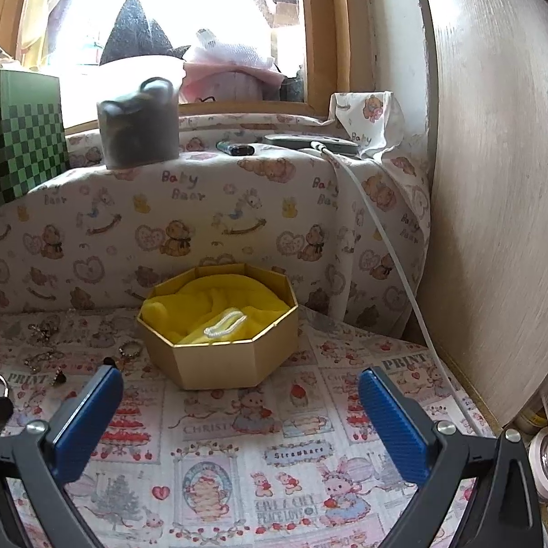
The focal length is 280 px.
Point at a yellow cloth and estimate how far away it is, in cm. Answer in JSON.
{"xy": [204, 301], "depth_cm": 24.7}
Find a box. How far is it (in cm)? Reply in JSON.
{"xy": [219, 365], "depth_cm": 17.1}
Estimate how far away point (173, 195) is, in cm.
21.8
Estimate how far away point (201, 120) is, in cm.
28.4
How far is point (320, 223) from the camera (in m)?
0.25
